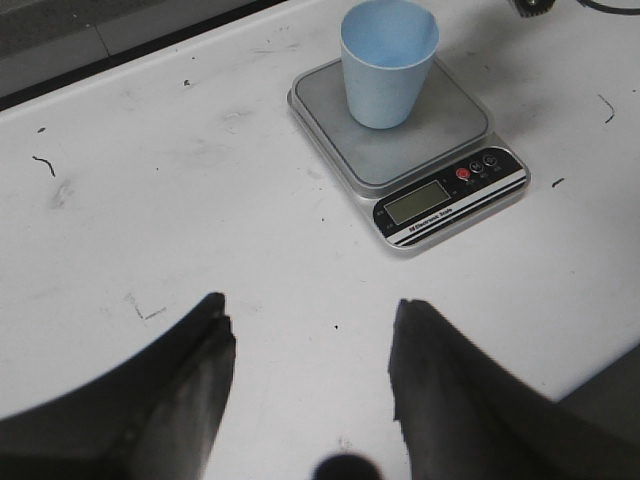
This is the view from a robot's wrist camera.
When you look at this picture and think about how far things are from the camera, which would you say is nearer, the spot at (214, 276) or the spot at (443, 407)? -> spot at (443, 407)
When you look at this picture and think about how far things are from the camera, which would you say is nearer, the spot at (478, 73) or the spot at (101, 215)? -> spot at (101, 215)
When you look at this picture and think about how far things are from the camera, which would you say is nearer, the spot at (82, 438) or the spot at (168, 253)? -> spot at (82, 438)
